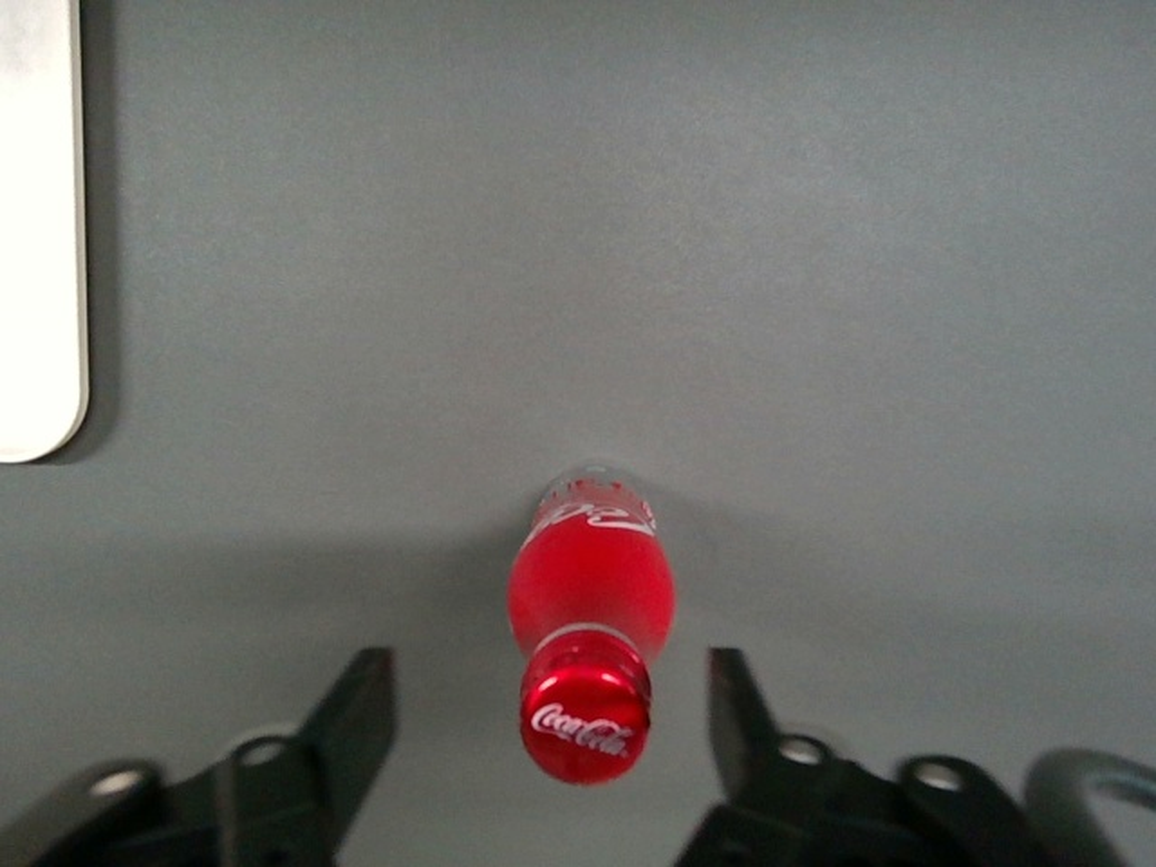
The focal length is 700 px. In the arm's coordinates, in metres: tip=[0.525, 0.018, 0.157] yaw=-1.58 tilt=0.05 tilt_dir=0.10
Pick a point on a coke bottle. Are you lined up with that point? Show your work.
Coke bottle: at (591, 636)
Going straight down, the gripper lands at: (542, 673)
Error right in the picture ≈ 0.011 m
Error up in the picture ≈ 0.007 m
Picture right, in the arm's axes = (cos(yaw), sin(yaw)) = (cos(-1.58), sin(-1.58)) = (-0.009, -1.000)
Picture up, in the arm's axes = (-sin(yaw), cos(yaw)) = (1.000, -0.009)
Move = error right * picture right + error up * picture up = 0.011 * (-0.009, -1.000) + 0.007 * (1.000, -0.009) = (0.007, -0.011) m
New position = tip + move = (0.525, 0.018) + (0.007, -0.011) = (0.532, 0.007) m
Length of the move = sqrt(0.007^2 + (-0.011)^2) = 0.013 m
Lined up (within 0.02 m)? 0.013 < 0.02, so yes
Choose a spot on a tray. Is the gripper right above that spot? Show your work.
Tray: at (37, 235)
Going straight down, the gripper lands at: (542, 673)
Error right in the picture ≈ -0.233 m
Error up in the picture ≈ 0.134 m
Picture right, in the arm's axes = (cos(yaw), sin(yaw)) = (cos(-1.58), sin(-1.58)) = (-0.009, -1.000)
Picture up, in the arm's axes = (-sin(yaw), cos(yaw)) = (1.000, -0.009)
Move = error right * picture right + error up * picture up = -0.233 * (-0.009, -1.000) + 0.134 * (1.000, -0.009) = (0.136, 0.232) m
New position = tip + move = (0.525, 0.018) + (0.136, 0.232) = (0.661, 0.250) m
Length of the move = sqrt(0.136^2 + 0.232^2) = 0.269 m
Lined up (within 0.02 m)? 0.269 >= 0.02, so no
